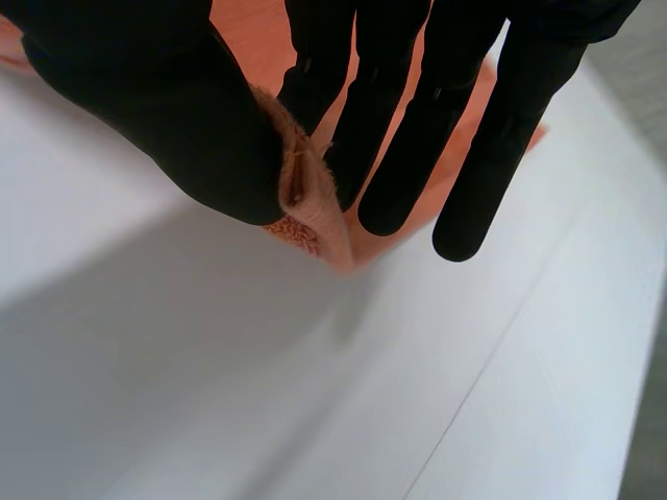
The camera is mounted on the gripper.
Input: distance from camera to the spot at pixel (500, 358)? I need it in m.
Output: The depth is 0.248 metres.
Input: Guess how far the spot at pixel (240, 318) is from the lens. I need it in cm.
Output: Close to 17.3 centimetres.
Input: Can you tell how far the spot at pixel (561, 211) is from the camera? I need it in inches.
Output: It's about 14.0 inches away.
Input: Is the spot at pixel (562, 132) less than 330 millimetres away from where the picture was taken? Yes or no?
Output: No.
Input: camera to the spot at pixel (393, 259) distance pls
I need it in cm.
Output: Its depth is about 23.0 centimetres.
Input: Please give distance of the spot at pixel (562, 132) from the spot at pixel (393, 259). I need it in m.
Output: My estimate is 0.303 metres.
